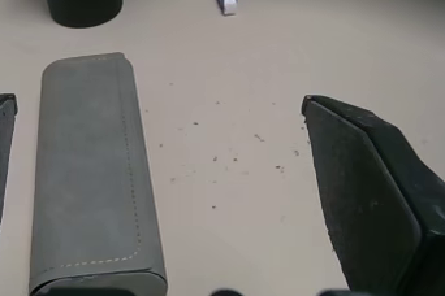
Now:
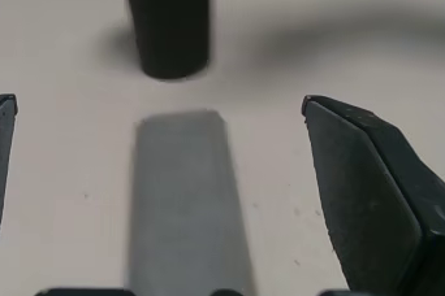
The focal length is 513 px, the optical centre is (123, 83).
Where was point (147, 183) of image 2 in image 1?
[52, 126]
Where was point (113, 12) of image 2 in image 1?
out of view
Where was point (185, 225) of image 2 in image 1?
[88, 164]
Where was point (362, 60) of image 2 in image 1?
[265, 2]
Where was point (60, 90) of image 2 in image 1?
out of view
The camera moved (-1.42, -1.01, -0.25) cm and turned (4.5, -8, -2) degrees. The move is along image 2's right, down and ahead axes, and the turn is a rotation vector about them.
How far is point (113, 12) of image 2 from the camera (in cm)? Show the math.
Same point in image 1: out of view, so can't triangulate
Depth by eye ≈ 52.9 cm
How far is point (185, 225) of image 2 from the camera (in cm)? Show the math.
Same point in image 1: (88, 164)
Lens distortion: small
Corrected for the turn = (88, 164) rotated by (-4.5, 8, 2) degrees = (156, 206)
Parallax in x = 156 - 185 = -29 px
Pixels from centre = 156 - 123 = 33 px
Depth = (focal length × move right - pixels from centre × move ahead) / parallax = (513 × (-1.42) - 33 × (-0.25)) / (-29) = (-728.46 - (-8.25)) / (-29) = -720.21 / (-29) = 24.8 cm
